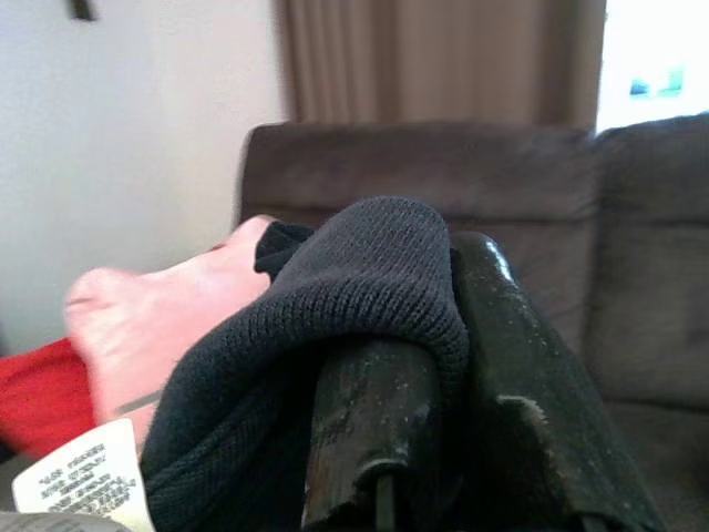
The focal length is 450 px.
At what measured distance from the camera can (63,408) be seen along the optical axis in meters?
0.596

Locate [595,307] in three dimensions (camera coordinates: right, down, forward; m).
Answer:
(0.447, 0.087, 0.830)

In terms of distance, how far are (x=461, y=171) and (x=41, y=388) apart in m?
0.776

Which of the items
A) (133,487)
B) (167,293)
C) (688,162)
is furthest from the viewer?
(688,162)

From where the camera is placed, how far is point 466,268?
0.261 ft

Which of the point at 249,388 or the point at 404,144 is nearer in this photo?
the point at 249,388

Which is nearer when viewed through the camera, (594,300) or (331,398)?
(331,398)

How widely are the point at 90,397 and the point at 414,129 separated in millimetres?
739

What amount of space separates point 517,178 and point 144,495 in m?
0.878

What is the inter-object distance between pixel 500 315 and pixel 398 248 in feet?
0.059

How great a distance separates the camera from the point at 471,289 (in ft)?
0.238

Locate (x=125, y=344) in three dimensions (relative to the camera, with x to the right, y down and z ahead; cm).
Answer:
(-28.5, 10.4, 55.5)

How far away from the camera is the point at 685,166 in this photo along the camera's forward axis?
80.6 centimetres

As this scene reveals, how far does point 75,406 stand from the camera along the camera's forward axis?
59.9 centimetres

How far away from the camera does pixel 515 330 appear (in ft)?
0.203

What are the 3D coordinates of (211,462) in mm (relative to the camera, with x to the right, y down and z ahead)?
(-22, 31, 70)

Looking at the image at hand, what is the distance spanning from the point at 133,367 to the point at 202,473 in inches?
21.62

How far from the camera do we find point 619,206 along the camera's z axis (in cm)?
83.8

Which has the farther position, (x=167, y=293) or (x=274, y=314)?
(x=167, y=293)

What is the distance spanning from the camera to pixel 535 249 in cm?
85.1

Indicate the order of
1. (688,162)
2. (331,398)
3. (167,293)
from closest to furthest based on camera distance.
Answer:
(331,398)
(167,293)
(688,162)

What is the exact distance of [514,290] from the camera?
0.243 feet

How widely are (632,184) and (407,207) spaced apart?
910 millimetres
